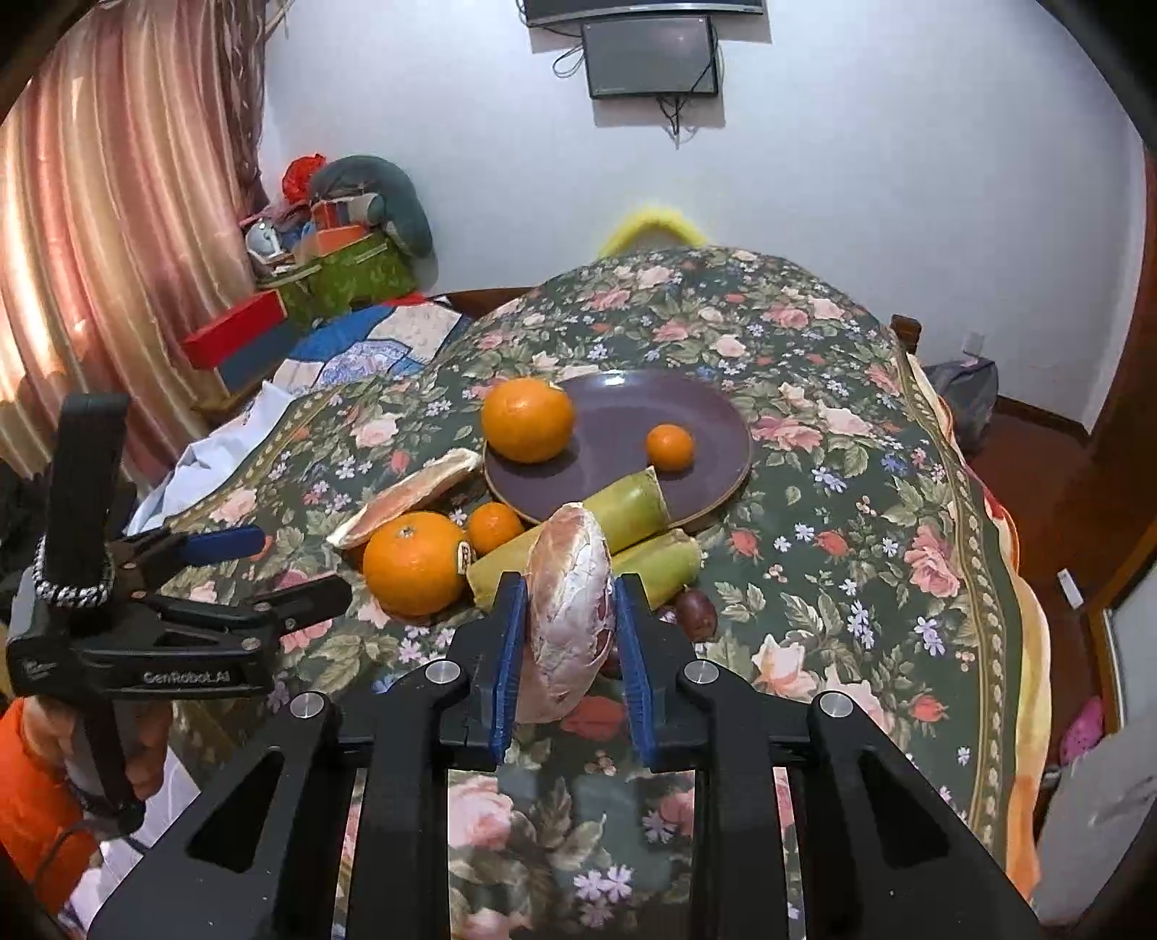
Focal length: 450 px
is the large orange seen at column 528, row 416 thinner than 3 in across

yes

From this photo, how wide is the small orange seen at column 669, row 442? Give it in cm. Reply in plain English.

The real-world width of the small orange seen at column 669, row 442 is close to 3.3 cm.

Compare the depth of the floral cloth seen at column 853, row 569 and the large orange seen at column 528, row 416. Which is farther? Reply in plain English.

Of the floral cloth seen at column 853, row 569 and the large orange seen at column 528, row 416, the more remote from the camera is the large orange.

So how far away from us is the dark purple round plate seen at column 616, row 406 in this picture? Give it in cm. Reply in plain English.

In this image, the depth of the dark purple round plate seen at column 616, row 406 is roughly 37.5 cm.

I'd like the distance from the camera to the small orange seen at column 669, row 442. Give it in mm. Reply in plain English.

The z-distance from the camera to the small orange seen at column 669, row 442 is 293 mm.

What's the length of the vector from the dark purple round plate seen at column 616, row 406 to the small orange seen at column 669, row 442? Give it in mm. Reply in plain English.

The small orange seen at column 669, row 442 lies at a distance from the dark purple round plate seen at column 616, row 406 of about 94 mm.

